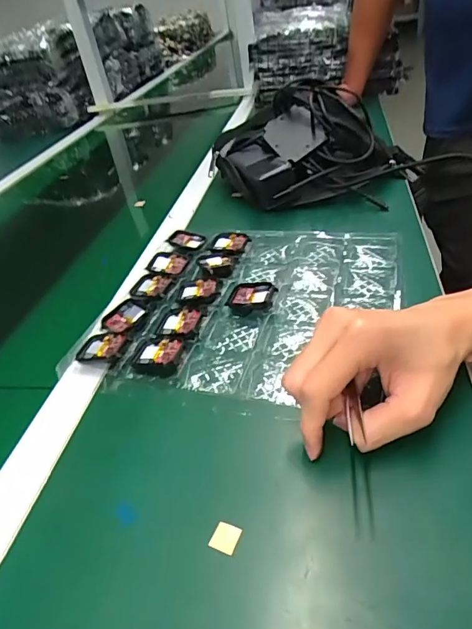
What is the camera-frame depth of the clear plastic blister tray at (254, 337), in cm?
43.7
